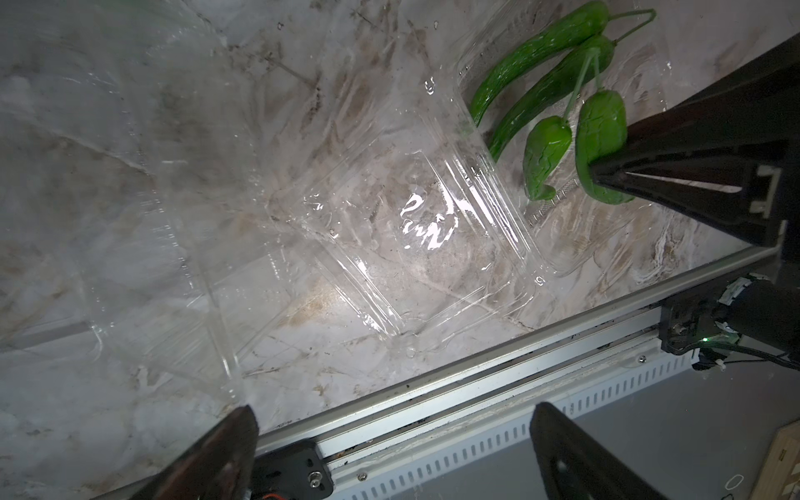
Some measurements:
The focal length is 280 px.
Expressed in the hand's own frame, the displacement to the pepper at (584, 23) is 123 mm right, 133 mm up and 164 mm forward.
